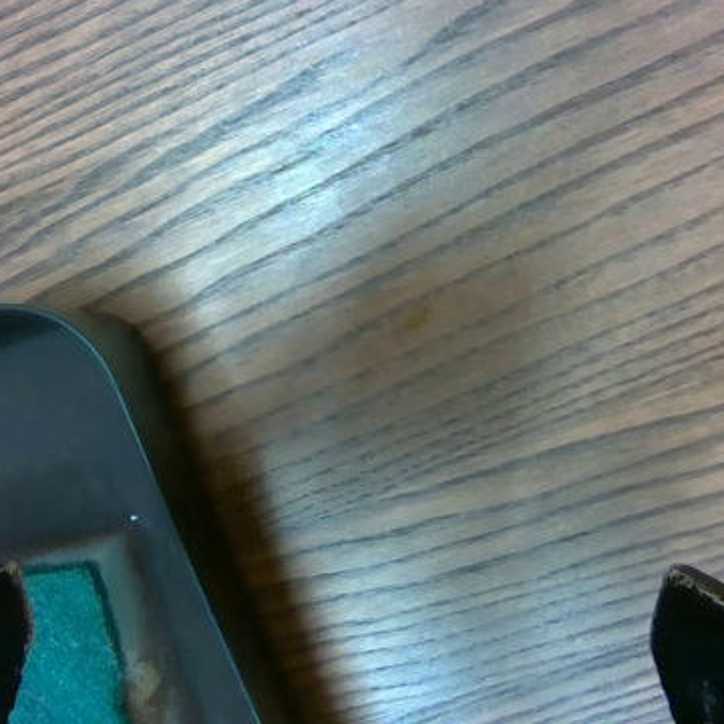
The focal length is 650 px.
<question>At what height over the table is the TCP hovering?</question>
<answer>0.095 metres</answer>
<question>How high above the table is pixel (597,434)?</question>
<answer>0.000 metres</answer>
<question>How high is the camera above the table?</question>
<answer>0.181 metres</answer>
